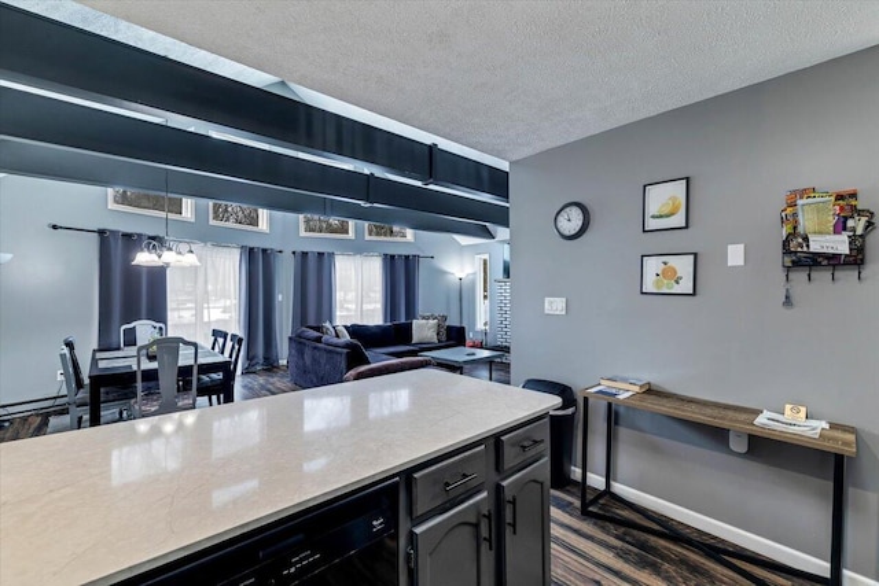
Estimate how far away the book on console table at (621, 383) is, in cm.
242.6
